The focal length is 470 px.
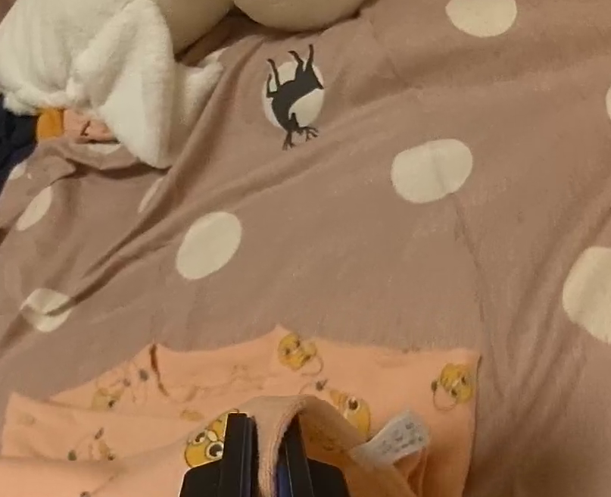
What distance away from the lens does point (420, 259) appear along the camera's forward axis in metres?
0.307

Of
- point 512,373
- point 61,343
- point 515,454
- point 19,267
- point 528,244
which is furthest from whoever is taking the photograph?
point 19,267

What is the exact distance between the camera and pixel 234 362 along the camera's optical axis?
0.313 metres

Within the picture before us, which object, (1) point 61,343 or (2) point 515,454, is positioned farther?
(1) point 61,343

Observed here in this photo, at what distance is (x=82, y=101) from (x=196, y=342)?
1.110 feet

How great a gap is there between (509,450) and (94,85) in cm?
49.9

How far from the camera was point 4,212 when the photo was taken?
0.534 meters

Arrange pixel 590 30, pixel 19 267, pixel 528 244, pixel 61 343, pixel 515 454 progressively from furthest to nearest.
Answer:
1. pixel 19 267
2. pixel 61 343
3. pixel 590 30
4. pixel 528 244
5. pixel 515 454

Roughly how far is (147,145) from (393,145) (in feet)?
0.816

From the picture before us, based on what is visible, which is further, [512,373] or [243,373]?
[243,373]

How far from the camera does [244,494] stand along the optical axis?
0.078 metres

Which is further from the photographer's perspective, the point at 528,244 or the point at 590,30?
the point at 590,30

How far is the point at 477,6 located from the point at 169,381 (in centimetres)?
41.4

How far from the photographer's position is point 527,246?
0.278 metres

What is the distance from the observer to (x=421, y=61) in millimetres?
382

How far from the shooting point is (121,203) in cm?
49.9

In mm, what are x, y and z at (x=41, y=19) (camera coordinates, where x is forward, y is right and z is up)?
(457, -310, 294)

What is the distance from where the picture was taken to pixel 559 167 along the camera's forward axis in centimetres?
30.0

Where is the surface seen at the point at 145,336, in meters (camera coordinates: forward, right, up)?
(0.364, -0.131, -0.071)

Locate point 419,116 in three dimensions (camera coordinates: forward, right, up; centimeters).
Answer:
(37.9, 9.8, 11.3)

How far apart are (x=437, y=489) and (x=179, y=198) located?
0.349 meters

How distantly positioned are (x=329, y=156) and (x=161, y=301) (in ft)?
0.623

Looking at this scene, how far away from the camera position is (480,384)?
241 mm
